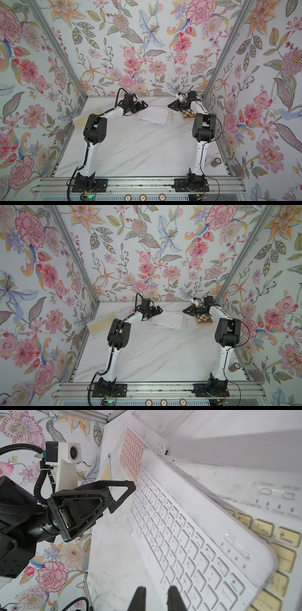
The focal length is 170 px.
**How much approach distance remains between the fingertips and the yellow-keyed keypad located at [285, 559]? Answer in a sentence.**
It's 0.9 inches.

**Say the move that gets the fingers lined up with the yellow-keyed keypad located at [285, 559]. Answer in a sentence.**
Jog 3.4 inches to the right and 0.1 inches up.

